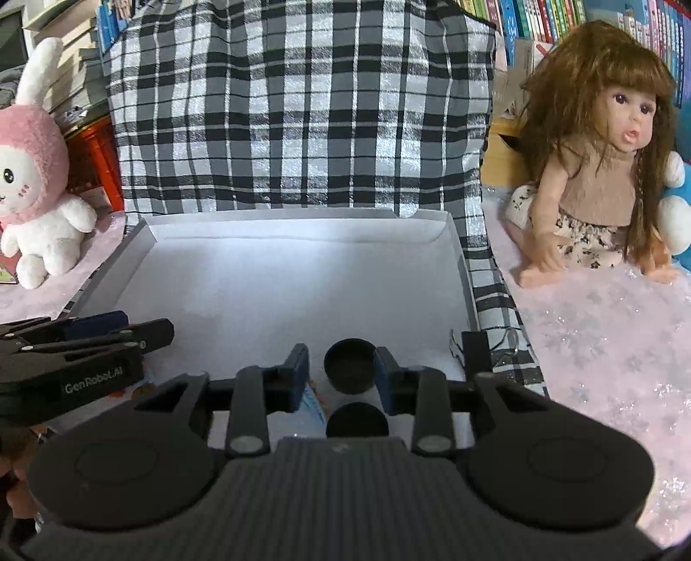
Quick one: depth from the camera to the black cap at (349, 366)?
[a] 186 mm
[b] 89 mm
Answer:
[a] 186 mm
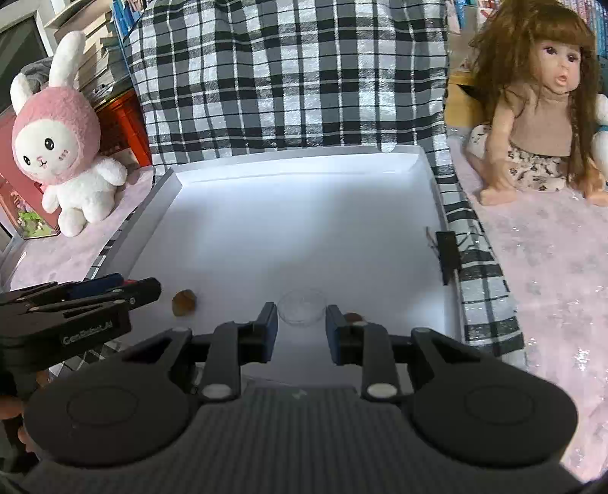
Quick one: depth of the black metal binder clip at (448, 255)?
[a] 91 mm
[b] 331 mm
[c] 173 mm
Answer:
[c] 173 mm
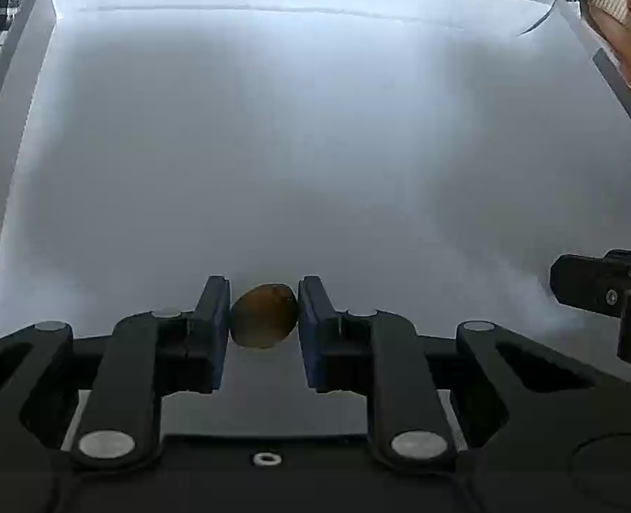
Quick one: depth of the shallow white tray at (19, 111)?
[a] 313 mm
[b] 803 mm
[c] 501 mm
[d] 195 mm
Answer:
[d] 195 mm
